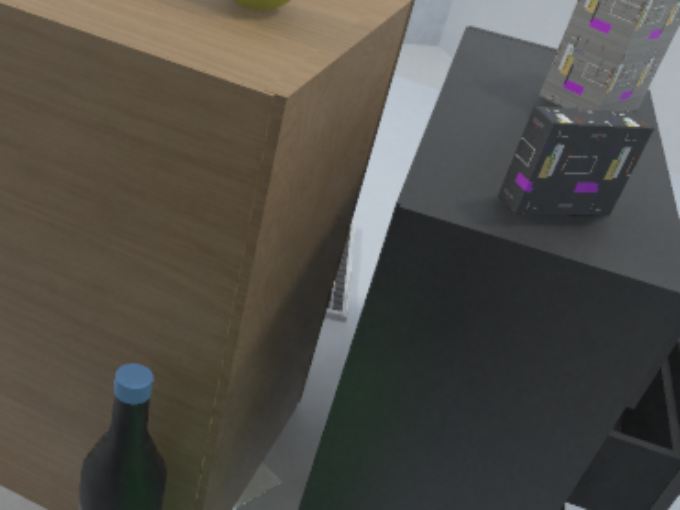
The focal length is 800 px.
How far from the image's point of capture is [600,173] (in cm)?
62.6

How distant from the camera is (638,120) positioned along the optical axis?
0.625 m

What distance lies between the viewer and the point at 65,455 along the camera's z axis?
78.6cm

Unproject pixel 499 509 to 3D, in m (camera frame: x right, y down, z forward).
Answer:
(0.139, 0.223, 0.708)

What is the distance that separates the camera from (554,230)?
2.018 ft

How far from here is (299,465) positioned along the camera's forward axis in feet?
3.257

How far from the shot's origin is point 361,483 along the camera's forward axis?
2.398ft

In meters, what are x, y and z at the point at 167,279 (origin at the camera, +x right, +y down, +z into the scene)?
(-0.138, 0.020, 0.635)

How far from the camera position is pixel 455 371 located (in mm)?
648

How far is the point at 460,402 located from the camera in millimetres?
662

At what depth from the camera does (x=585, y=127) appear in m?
0.596

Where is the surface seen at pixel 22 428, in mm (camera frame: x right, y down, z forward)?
(-327, 178, 789)
